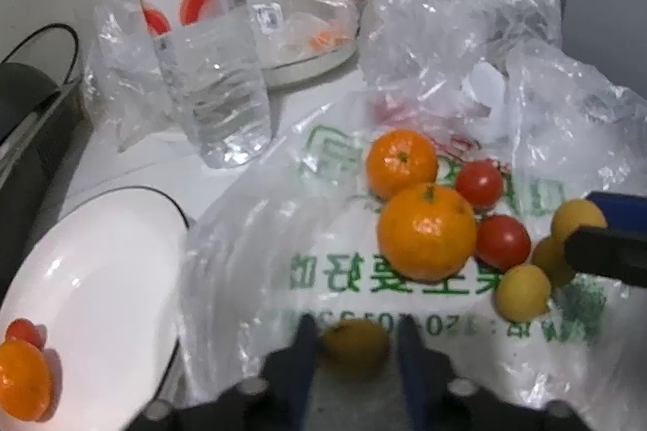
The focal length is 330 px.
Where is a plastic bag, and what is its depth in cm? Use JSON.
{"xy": [438, 13], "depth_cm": 16.4}
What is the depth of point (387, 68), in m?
0.190
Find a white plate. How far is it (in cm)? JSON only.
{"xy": [98, 279], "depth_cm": 15.8}
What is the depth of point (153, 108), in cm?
26.3
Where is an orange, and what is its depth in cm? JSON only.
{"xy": [426, 226], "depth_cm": 12.8}
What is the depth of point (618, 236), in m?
0.083
